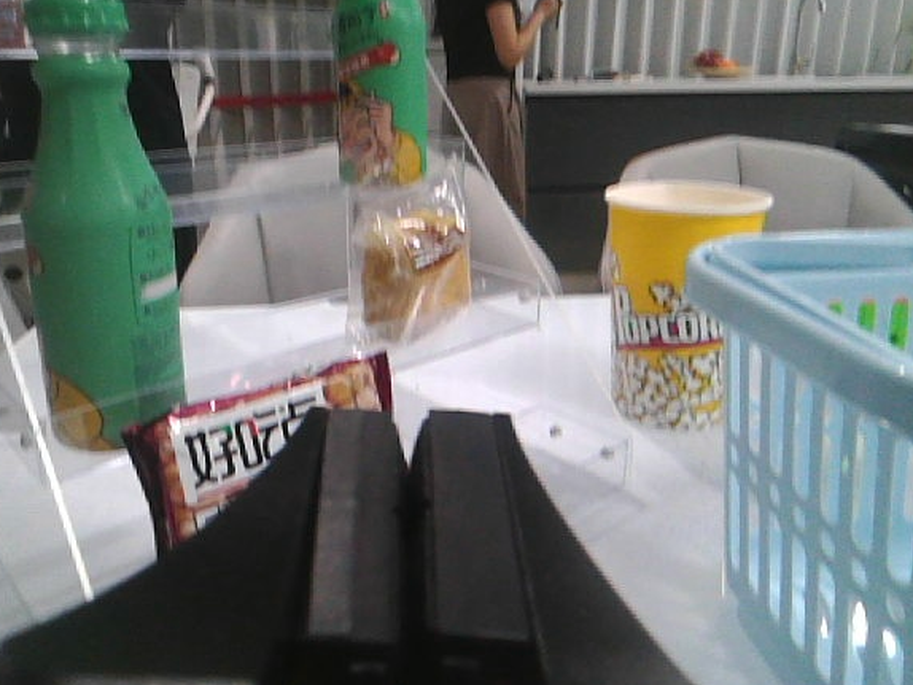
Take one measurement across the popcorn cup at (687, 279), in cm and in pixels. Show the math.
Real span: about 20.0 cm
Edge pixels: (684, 428), (689, 182)
Apparent span = sqrt((689 - 684)^2 + (428 - 182)^2) = 246 px
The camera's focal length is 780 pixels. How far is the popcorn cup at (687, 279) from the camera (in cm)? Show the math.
Depth = focal length * real span / apparent span = 780 * 20.0 / 246 = 63.4 cm
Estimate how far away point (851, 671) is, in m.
0.310
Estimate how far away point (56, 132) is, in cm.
34.5
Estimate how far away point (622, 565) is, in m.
0.452
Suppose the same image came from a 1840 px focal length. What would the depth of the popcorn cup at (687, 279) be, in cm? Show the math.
Depth = focal length * real span / apparent span = 1840 * 20.0 / 246 = 149.6 cm
